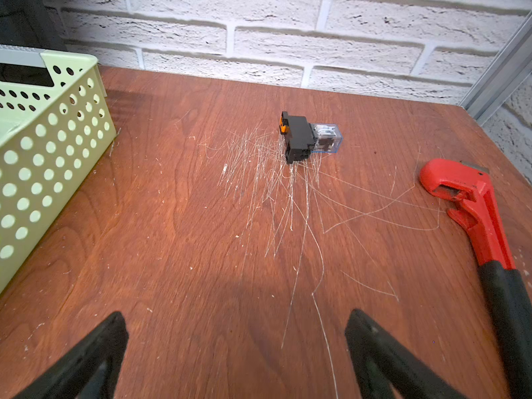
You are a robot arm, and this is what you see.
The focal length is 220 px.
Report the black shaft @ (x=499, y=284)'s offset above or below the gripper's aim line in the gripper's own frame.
down 4.2 cm
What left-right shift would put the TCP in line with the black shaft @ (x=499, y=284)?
right 19.3 cm
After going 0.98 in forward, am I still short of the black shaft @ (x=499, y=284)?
yes
